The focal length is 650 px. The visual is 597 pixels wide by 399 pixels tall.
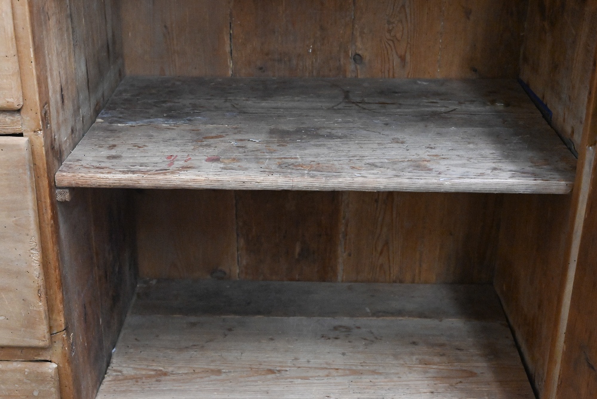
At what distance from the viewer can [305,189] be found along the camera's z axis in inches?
43.3

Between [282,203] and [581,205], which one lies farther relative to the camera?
[282,203]

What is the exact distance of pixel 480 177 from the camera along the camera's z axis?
1096 mm

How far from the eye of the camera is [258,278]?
1716 millimetres

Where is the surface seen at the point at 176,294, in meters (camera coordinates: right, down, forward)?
(-0.31, 0.24, 1.66)

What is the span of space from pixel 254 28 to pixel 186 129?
349mm

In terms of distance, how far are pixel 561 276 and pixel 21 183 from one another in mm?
948

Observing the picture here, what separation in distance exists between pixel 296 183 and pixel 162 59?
61 centimetres

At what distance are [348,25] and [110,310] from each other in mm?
835

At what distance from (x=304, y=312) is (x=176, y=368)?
34 centimetres

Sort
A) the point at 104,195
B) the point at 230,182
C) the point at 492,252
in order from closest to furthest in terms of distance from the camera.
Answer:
the point at 230,182 → the point at 104,195 → the point at 492,252

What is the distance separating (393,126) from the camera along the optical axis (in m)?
1.30

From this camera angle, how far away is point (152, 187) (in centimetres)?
108

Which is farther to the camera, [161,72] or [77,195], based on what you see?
[161,72]

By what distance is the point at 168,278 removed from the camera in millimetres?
1719

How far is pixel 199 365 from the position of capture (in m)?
1.44

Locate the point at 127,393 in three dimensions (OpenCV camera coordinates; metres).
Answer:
(-0.36, 0.40, 1.36)

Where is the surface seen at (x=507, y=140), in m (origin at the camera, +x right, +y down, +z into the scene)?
(0.40, -0.11, 1.24)

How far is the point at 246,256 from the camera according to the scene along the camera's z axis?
1689 mm

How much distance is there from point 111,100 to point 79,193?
0.28 m

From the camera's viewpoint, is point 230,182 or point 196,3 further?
point 196,3

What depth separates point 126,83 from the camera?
4.90 ft

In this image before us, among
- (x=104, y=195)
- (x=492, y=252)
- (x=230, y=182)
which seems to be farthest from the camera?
(x=492, y=252)
